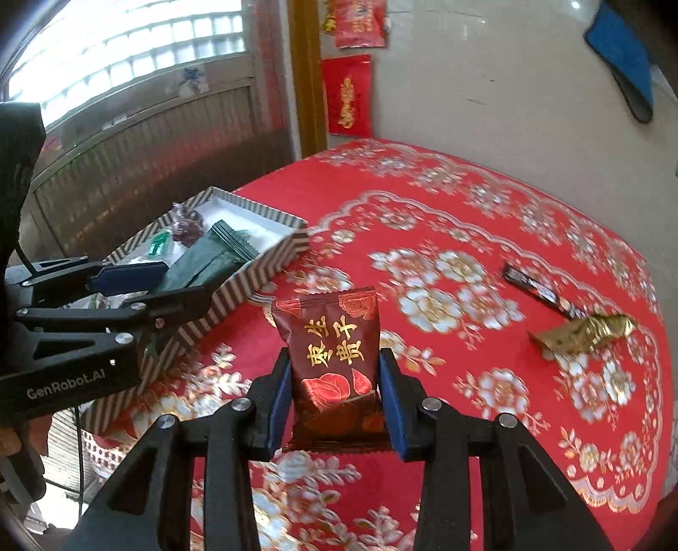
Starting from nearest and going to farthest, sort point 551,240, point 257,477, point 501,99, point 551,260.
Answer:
point 257,477, point 551,260, point 551,240, point 501,99

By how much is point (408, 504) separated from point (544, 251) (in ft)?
1.174

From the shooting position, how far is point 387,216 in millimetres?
344

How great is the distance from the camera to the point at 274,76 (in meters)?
0.543

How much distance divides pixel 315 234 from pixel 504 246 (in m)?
0.254

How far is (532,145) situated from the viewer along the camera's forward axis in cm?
39.3

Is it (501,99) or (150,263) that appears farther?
(501,99)

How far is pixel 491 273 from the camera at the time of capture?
26.3 cm

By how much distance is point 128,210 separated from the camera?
43.6 cm

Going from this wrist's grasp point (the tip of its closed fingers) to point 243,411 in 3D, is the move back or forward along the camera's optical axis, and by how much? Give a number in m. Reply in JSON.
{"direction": "back", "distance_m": 0.056}

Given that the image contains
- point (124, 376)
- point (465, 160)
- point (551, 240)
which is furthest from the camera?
point (465, 160)

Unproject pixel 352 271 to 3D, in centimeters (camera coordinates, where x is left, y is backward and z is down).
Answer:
(-1.7, -27.3, -1.5)

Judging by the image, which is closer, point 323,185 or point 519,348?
point 519,348

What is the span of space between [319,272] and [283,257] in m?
0.041

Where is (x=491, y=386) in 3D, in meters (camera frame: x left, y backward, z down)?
(-0.127, -0.175, 0.082)

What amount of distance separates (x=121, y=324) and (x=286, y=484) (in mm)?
142

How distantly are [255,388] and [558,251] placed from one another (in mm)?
428

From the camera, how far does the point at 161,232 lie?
0.332 meters

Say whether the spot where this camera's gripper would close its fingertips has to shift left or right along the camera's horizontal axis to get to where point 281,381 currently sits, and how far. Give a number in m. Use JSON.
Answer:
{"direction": "left", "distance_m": 0.022}

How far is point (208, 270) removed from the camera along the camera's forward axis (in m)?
0.139

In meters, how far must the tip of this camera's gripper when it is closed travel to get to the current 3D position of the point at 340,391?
0.030

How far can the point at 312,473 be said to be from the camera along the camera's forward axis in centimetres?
14.3

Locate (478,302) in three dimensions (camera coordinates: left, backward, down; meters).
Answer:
(-0.144, -0.235, 0.016)

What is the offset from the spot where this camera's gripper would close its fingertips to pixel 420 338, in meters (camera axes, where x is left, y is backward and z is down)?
(-0.072, -0.084, 0.008)

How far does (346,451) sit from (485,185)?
0.519 m

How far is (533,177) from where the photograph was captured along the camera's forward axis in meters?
0.433

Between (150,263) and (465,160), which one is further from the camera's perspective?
(465,160)
